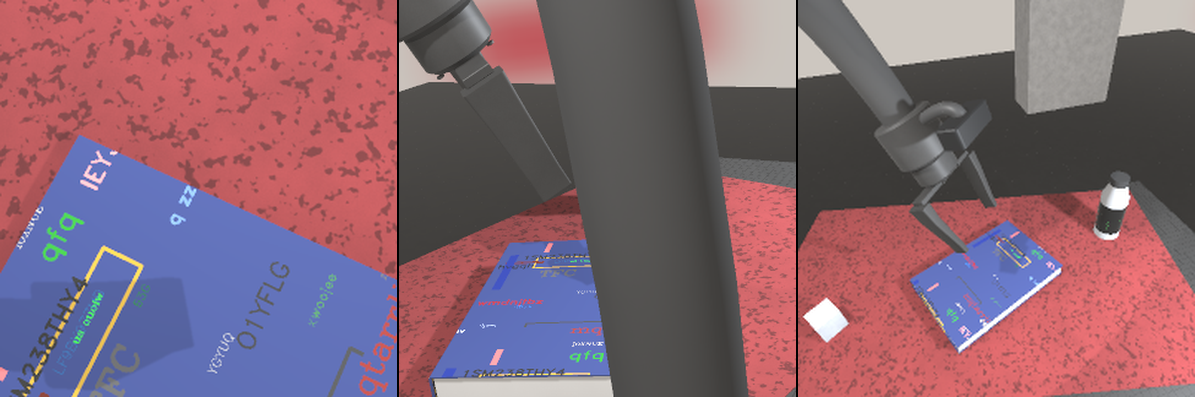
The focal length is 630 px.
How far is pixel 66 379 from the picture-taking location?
25.3 cm

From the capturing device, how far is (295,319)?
0.823ft

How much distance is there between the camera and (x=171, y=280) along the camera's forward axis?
0.260m

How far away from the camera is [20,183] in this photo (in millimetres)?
298

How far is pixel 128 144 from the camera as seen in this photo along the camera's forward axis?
0.298 m

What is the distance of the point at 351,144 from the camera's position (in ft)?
0.944

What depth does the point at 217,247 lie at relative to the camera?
0.261 m

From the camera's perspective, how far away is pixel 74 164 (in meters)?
0.277

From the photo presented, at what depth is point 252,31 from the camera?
1.008ft
